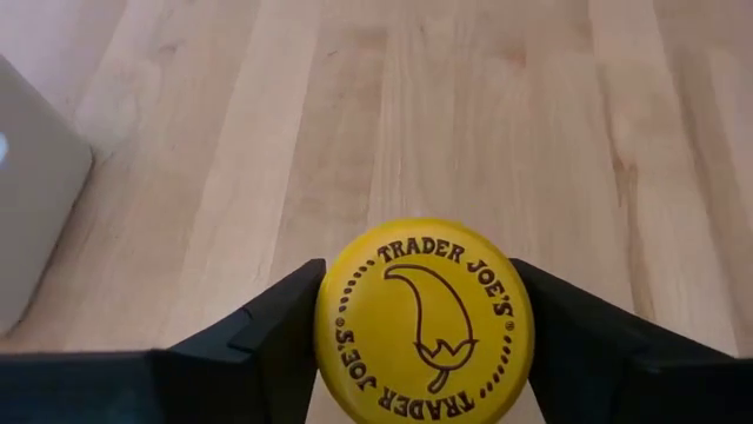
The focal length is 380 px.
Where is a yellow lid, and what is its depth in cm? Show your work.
Location: (425, 330)
Endpoints: (315, 320), (532, 320)
Size in the image = 532 - 315 = 217 px
Physical size: about 4.6 cm
Distance = focal length * physical size / size in the image = 380 * 4.6 / 217 = 8.1 cm
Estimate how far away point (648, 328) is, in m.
0.067
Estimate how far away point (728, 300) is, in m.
0.192
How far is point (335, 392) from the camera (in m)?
0.078
